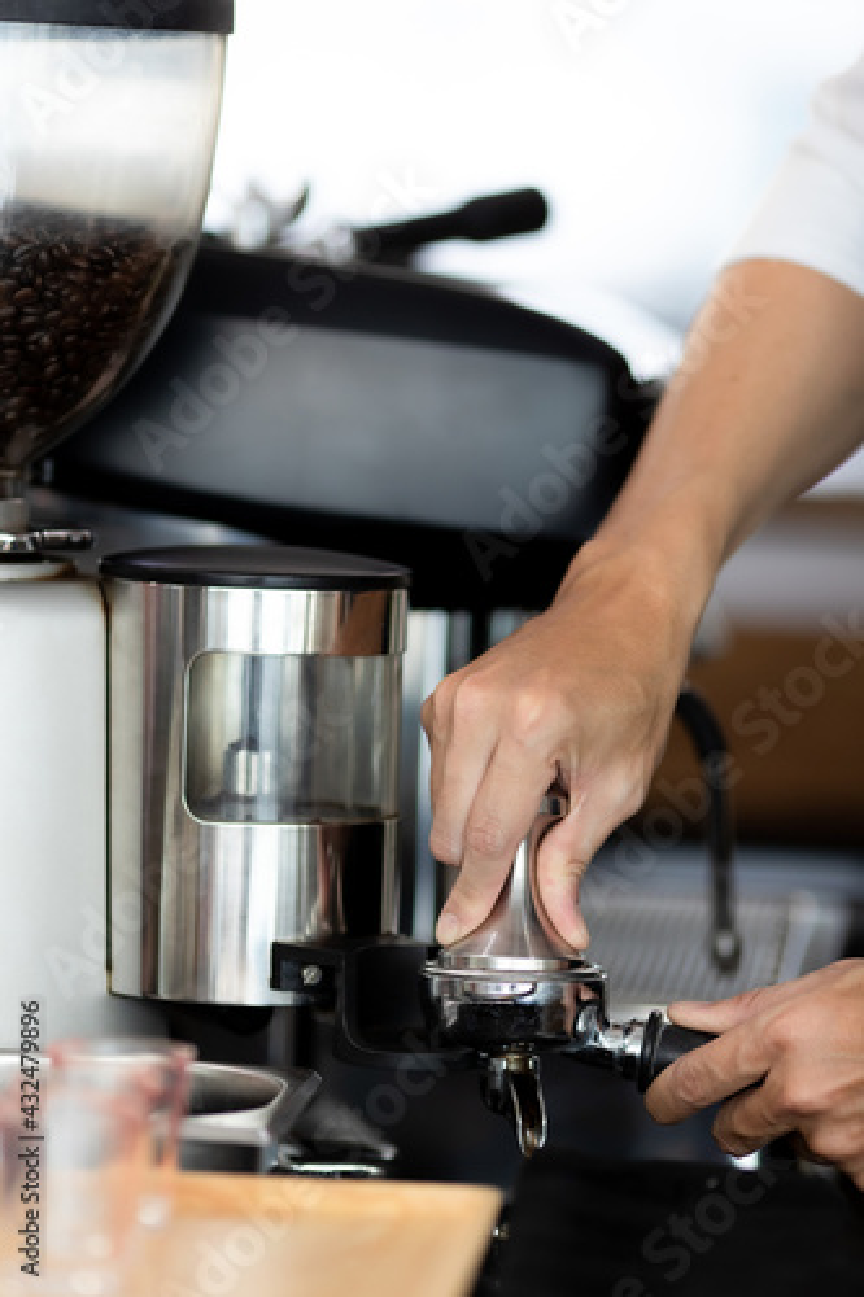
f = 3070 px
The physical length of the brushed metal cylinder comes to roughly 17.8 cm.
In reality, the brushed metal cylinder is 11.3 cm wide.
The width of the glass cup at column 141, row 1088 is 6.1 cm.
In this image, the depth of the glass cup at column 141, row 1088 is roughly 99.8 cm.
